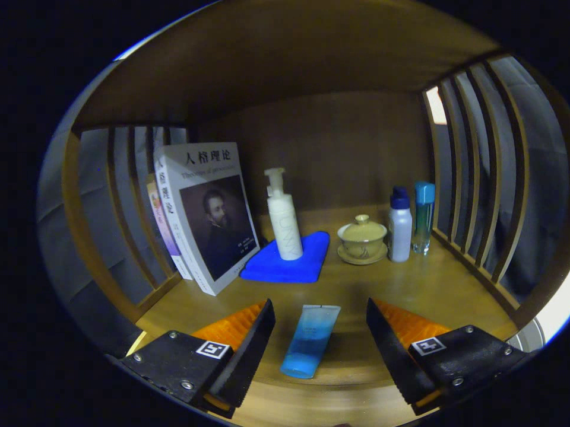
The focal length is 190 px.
Query: Which has more distance from the camera: the spot at (342, 323) or the blue tube at (309, 341)? Answer in JSON.
Result: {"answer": "spot at (342, 323)"}
Query: So how far away from us is the spot at (464, 303) in this picture? (in cm) A rough figure will do. Answer in JSON.
Result: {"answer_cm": 14}
Query: I'd like to know the distance between the spot at (354, 276) and the spot at (464, 303). (in cm) A rough figure will do. Answer in JSON.
Result: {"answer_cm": 18}
Query: Let me know the depth of the spot at (310, 117). (in cm) A rough figure will do. Answer in JSON.
Result: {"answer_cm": 36}
Query: how far between the blue tube at (309, 341) and the spot at (310, 117)
(in cm) A rough figure will do. Answer in JSON.
Result: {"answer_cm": 43}
Query: I need to know if the spot at (279, 305) is closer than 34 cm to the camera. Answer in JSON.
Result: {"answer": true}
